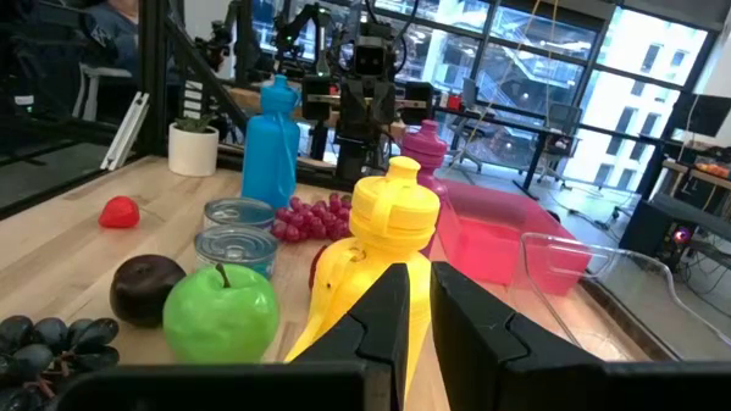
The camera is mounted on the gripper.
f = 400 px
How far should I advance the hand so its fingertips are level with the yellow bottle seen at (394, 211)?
86 millimetres

